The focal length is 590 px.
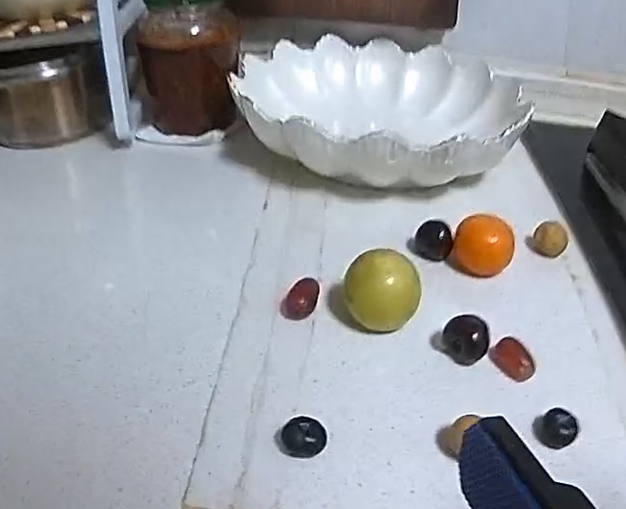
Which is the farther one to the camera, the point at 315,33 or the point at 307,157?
the point at 315,33

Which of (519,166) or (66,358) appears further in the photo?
(519,166)

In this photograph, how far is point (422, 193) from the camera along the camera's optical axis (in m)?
0.50

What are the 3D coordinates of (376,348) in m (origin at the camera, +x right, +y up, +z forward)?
(0.038, -0.055, 0.346)

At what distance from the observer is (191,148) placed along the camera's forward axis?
1.838 feet

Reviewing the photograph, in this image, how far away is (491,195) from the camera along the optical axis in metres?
0.50

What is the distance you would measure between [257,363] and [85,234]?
0.628 ft

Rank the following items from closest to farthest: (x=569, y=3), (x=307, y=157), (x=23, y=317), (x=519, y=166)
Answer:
(x=23, y=317) → (x=307, y=157) → (x=519, y=166) → (x=569, y=3)

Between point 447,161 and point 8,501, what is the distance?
376 millimetres

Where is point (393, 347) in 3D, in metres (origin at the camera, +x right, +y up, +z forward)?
(0.048, -0.055, 0.347)

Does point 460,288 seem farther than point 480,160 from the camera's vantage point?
No

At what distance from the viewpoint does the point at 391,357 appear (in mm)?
340

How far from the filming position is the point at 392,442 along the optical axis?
0.29m

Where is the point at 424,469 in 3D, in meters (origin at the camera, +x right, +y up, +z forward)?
(0.057, -0.105, 0.276)

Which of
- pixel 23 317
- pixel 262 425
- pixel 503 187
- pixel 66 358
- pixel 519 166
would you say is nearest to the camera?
pixel 262 425

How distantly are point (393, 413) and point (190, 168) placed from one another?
31.5 cm

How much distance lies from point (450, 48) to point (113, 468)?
0.59m

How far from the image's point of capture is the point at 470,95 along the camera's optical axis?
0.60 meters

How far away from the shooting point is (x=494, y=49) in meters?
0.66

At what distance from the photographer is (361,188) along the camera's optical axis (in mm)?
501

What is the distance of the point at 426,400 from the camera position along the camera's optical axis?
314 mm

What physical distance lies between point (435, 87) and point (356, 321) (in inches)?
14.38

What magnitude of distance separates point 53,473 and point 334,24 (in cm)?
55.8
